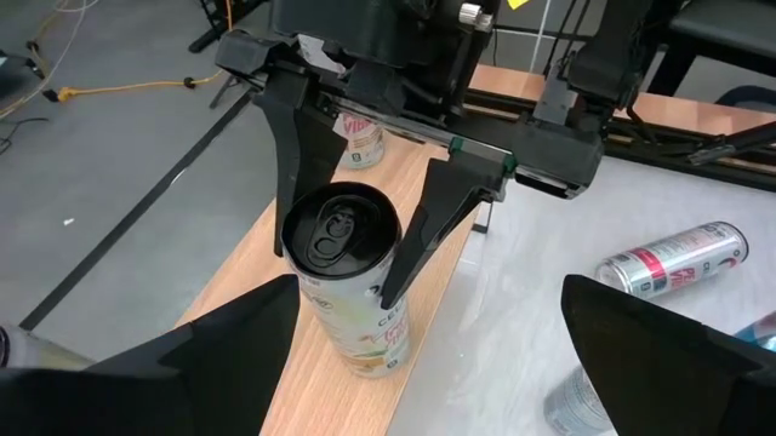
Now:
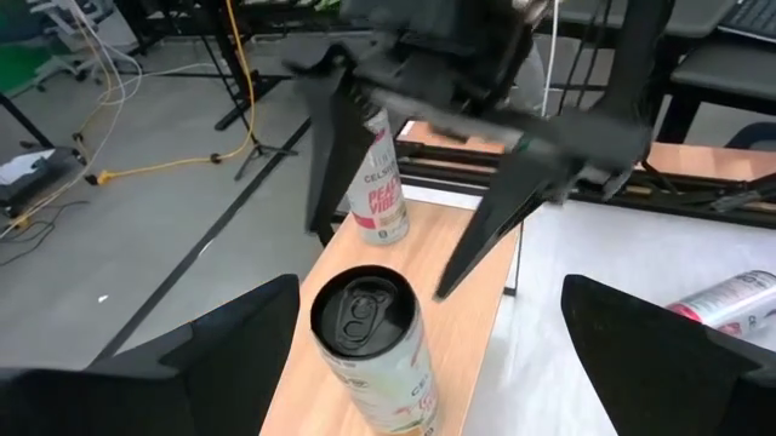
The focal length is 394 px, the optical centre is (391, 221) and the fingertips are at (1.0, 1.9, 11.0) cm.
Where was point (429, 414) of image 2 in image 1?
[394, 347]
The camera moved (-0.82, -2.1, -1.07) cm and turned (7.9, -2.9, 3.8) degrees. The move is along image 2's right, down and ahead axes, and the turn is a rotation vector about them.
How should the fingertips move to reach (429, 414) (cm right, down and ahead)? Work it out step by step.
Match in image 1: (394, 347)
Lens distortion: small
Without the rotation = (394, 347) rotated by (-7.9, 2.9, -3.8) degrees = (425, 409)
Shift in y = 409 − 414 = -5 px, too small to triangulate
Depth by eye ≈ 27.2 cm
Right of the camera = (x − centre x) × depth / focal length = (429 − 391) × 27.2 / 394 = 2.6 cm
Down from the camera = (y − centre y) × depth / focal length = (414 − 221) × 27.2 / 394 = 13.3 cm
From the fingertips = (right, down, depth) − fingertips = (2.6, 13.3, 27.2) − (1.0, 1.9, 11.0) = (1.6, 11.4, 16.2) cm
Between the fingers? no
